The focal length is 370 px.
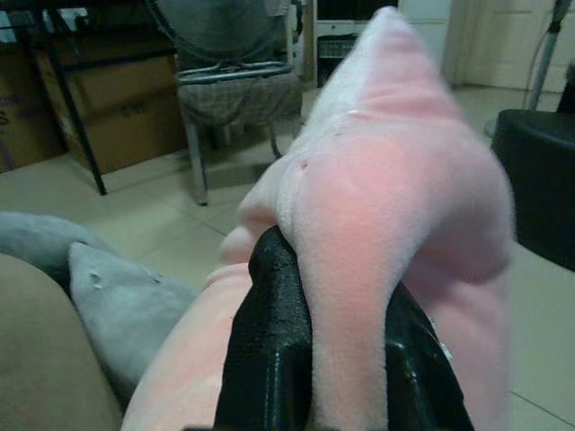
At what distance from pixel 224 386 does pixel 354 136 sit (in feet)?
0.174

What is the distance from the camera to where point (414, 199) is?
6.6 centimetres

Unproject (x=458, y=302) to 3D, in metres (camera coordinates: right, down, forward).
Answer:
(0.053, 0.027, 0.114)

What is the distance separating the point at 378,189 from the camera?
0.064m

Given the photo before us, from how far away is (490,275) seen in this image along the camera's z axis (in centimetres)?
11.7

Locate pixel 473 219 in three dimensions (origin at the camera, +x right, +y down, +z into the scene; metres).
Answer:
(0.047, 0.001, 0.093)

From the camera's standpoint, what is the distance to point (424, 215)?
0.067 metres

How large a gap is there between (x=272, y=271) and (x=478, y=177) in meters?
0.056

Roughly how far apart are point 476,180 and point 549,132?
1.100m

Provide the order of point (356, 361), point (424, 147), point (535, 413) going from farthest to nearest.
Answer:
point (535, 413) > point (424, 147) > point (356, 361)

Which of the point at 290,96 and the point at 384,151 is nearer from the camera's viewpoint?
the point at 384,151

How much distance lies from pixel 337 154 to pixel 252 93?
1.170 m

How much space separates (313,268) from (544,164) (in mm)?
1121

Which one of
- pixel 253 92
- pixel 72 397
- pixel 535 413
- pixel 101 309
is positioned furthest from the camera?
pixel 253 92

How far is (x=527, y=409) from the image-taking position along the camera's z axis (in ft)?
2.242

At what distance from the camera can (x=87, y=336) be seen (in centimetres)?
39.8

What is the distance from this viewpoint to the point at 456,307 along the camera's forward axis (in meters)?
0.114

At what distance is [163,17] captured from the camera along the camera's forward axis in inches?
46.99

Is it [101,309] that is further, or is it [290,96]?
[290,96]

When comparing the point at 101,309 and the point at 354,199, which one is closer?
the point at 354,199

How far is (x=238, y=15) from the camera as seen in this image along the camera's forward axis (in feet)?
3.916

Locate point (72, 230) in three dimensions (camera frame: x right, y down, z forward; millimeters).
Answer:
(-343, 22, 584)
